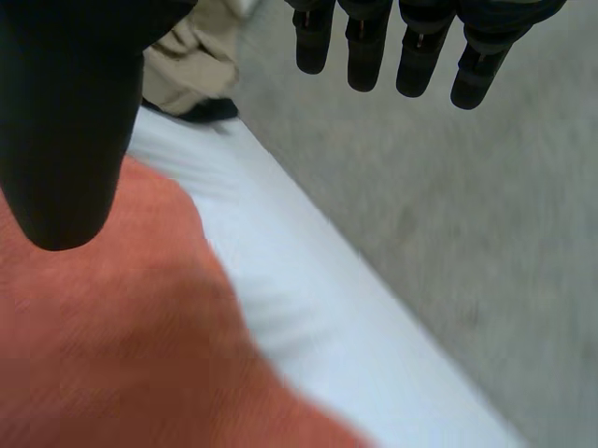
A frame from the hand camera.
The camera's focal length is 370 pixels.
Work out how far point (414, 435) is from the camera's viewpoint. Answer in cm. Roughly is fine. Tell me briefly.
Approximately 34 centimetres.
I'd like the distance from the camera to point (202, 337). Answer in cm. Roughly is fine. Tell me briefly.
25 centimetres or so.
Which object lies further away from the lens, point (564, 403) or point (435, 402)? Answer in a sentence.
Point (564, 403), it's more distant.
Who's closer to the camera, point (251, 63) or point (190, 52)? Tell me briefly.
point (190, 52)
